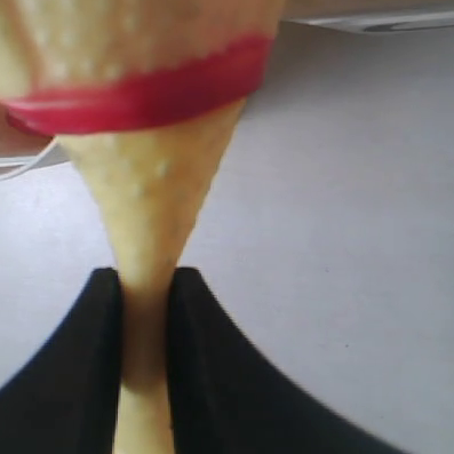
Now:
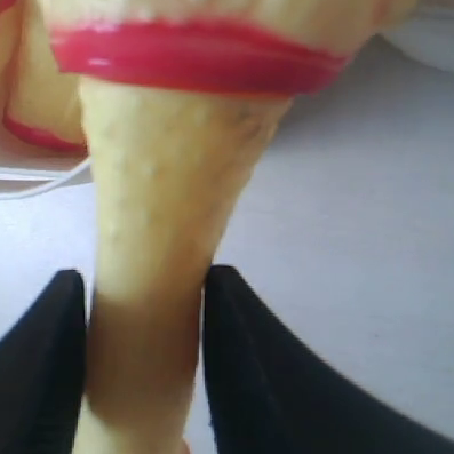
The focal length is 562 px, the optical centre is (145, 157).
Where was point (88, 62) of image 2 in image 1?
moved
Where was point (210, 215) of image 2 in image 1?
moved
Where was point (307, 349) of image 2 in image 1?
on the gripper
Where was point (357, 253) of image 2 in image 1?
[317, 208]
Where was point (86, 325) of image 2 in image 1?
on the gripper
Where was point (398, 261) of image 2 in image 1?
[351, 212]
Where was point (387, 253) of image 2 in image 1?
[342, 206]
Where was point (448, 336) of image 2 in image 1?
[398, 274]
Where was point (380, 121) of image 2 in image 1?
[328, 90]
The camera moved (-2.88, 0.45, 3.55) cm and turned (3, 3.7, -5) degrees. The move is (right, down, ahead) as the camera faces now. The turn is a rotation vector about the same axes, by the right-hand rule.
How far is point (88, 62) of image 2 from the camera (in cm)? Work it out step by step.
Match in image 1: it moved, so can't triangulate
Depth: about 8.8 cm
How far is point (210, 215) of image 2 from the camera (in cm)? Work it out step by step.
Match in image 1: it moved, so can't triangulate
Depth: about 9.7 cm
